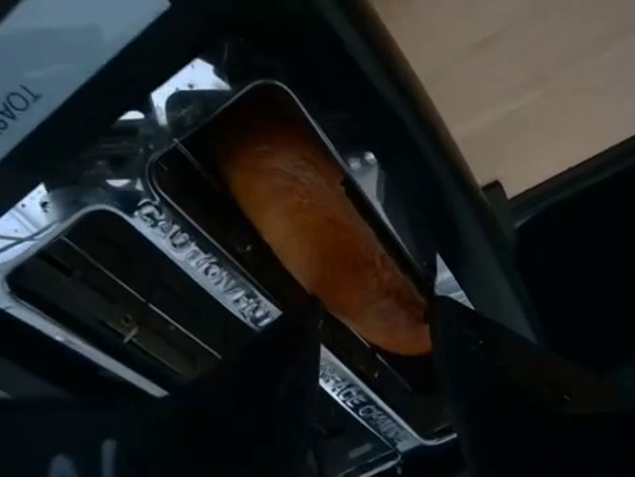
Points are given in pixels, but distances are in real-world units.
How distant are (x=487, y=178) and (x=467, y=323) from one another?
8.62 inches

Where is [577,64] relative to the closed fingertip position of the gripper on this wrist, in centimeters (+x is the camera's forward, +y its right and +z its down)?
(13.1, 13.5, -12.1)

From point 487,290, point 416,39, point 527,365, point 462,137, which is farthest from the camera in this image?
point 462,137

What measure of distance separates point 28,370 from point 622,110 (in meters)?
0.329

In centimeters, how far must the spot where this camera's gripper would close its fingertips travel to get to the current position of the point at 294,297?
2.4

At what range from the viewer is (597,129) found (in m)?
0.265

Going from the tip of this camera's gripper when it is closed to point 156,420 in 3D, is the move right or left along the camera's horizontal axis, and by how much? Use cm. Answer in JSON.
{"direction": "left", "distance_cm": 3.0}

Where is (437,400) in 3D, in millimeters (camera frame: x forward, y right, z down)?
(151, 43, 58)

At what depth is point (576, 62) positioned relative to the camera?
239 millimetres

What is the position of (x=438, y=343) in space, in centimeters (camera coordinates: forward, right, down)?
(9.5, 2.7, 2.4)

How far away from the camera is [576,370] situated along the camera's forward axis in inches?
2.54

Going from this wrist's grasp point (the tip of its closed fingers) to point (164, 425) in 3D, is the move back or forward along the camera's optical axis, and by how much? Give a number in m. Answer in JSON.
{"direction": "back", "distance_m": 0.073}

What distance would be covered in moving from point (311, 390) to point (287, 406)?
23mm

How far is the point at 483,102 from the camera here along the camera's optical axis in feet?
0.813

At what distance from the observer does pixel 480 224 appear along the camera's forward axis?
103mm

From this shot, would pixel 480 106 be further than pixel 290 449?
Yes

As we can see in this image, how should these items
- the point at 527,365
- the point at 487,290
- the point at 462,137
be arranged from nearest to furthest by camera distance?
1. the point at 527,365
2. the point at 487,290
3. the point at 462,137

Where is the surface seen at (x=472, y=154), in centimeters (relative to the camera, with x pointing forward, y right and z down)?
(26.7, 9.9, -5.3)

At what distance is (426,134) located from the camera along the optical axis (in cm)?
8.9

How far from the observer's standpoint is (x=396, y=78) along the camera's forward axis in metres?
0.083

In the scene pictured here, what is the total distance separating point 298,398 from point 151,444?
4.5 centimetres

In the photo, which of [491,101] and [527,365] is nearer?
[527,365]

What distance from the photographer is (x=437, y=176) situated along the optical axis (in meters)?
0.094

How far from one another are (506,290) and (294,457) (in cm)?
7.3

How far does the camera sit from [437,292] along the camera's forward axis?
11.8cm

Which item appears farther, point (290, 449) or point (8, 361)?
point (8, 361)
